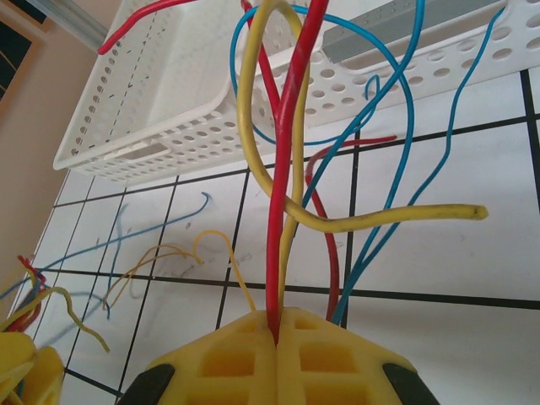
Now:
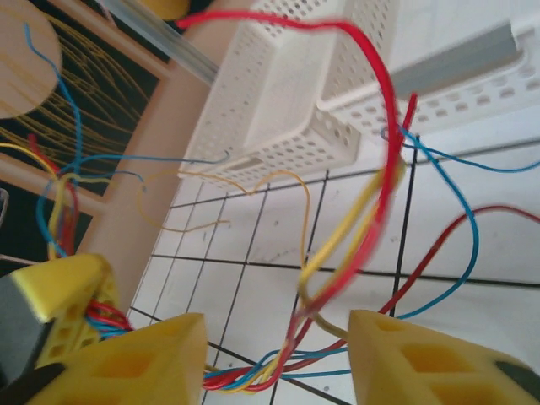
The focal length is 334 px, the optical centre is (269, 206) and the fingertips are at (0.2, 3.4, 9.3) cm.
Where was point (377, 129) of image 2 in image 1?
[311, 106]
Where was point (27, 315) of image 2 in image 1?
out of view
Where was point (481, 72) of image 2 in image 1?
[447, 30]
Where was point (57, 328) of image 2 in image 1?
out of view
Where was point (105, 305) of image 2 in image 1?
out of view
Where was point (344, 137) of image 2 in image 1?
[270, 116]
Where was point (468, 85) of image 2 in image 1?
[428, 48]
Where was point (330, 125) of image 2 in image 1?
[254, 100]
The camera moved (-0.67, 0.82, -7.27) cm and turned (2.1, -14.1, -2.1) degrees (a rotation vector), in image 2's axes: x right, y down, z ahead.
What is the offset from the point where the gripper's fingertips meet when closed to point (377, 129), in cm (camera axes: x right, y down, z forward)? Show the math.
Same point in image 1: (311, 106)
Lens distortion: small
Without the rotation = (311, 106) rotated by (-2.1, 14.1, 2.1) degrees = (402, 116)
Disparity in x = 402 − 377 = 25 px
Pixels from centre = 402 − 269 = 133 px
Depth = (focal length × move right − pixels from centre × move ahead) / disparity = (334 × (-0.67) − 133 × (-7.27)) / 25 = (-223.78 − (-966.91)) / 25 = 743.13 / 25 = 29.7 cm
Right of the camera = (x − centre x) × depth / focal length = (377 − 269) × 29.7 / 334 = 9.6 cm
Down from the camera = (y − centre y) × depth / focal length = (129 − 206) × 29.7 / 334 = -6.8 cm
Offset = (right, down, depth) − fingertips = (9.6, -6.8, 29.7) − (0.2, 3.4, 9.3) = (9.4, -10.2, 20.4) cm
Between the fingers? no
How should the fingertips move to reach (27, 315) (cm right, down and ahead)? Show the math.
Same point in image 1: out of view, so can't triangulate
Estimated depth ≈ 16.5 cm
Right of the camera ≈ -12.1 cm
Down from the camera ≈ 5.5 cm
Offset = (right, down, depth) − fingertips = (-12.1, 5.5, 16.5) − (0.2, 3.4, 9.3) = (-12.3, 2.1, 7.2) cm
Between the fingers? no
